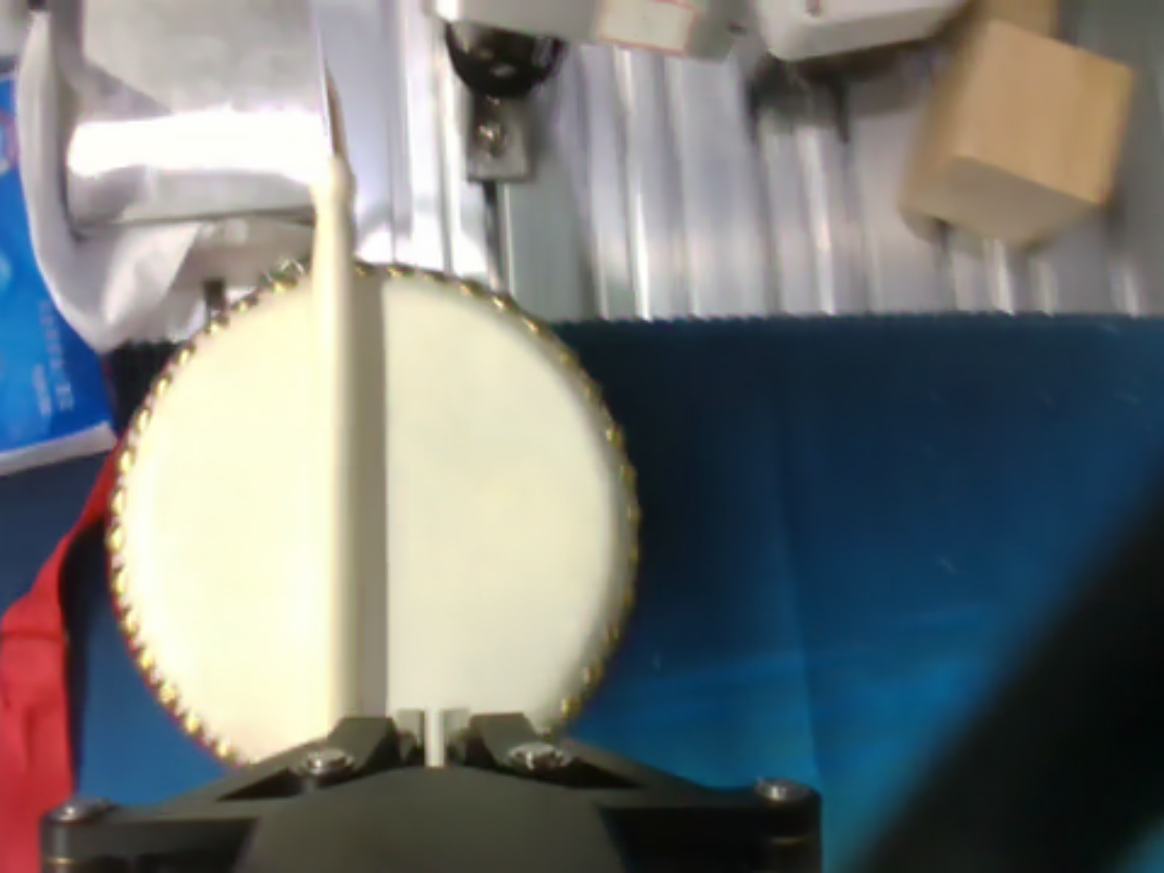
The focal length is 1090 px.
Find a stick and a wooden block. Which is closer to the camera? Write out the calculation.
Stick: at (333, 461), depth ≈ 32.7 cm
Wooden block: at (1014, 127), depth ≈ 42.6 cm
Comparison: 32.7 < 42.6
Closer: stick
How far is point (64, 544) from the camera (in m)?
0.425
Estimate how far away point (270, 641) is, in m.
0.323
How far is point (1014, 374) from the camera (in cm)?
47.2
